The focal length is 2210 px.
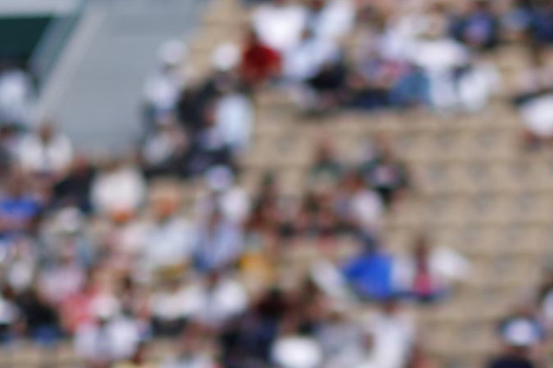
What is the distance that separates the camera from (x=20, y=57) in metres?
22.4

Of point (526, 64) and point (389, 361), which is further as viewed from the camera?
point (526, 64)

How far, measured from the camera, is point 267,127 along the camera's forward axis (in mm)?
19509

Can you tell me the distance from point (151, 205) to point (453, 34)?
329 cm

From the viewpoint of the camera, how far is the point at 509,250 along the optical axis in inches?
685

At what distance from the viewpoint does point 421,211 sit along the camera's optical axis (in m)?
18.1

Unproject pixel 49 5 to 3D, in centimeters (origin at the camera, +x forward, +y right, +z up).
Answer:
(2216, -227, 179)

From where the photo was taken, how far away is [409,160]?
1871cm

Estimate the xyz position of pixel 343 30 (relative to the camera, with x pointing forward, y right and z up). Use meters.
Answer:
(20.29, 0.61, 1.41)

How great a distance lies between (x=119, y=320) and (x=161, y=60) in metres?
5.30

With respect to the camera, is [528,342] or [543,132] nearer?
[528,342]

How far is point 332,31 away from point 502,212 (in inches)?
125

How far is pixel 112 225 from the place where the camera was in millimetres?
18232

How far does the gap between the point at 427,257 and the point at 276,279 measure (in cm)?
117

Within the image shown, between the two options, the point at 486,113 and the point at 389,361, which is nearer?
the point at 389,361

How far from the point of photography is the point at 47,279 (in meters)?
17.6

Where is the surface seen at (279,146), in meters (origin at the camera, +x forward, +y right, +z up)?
(19.23, 0.03, 0.32)

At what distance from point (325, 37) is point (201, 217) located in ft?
9.51

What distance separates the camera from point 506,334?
15750mm

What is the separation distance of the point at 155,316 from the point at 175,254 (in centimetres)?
85

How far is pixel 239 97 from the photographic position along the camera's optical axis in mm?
19482
